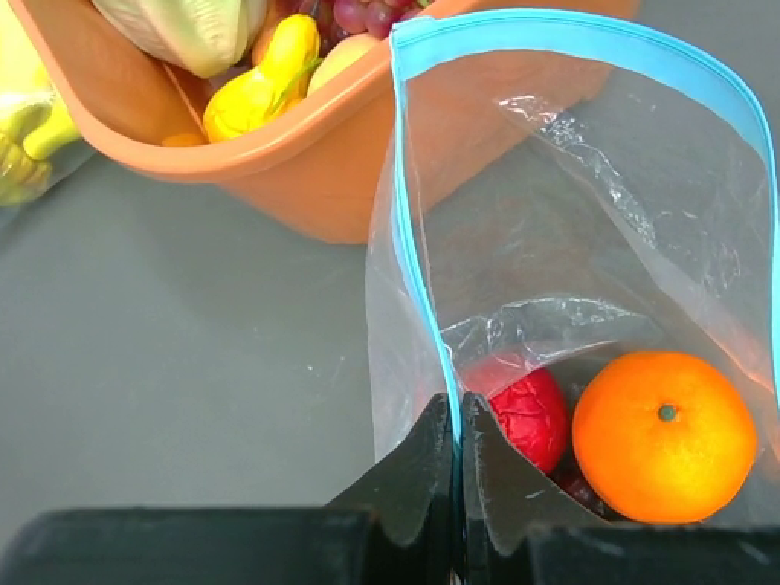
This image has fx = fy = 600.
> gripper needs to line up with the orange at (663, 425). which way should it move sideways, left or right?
right
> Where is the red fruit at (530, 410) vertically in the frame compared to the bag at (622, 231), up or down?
down
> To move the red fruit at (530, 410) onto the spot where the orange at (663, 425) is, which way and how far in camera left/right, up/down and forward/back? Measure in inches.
1.9 to the right; 0.1 down; 1.4 back
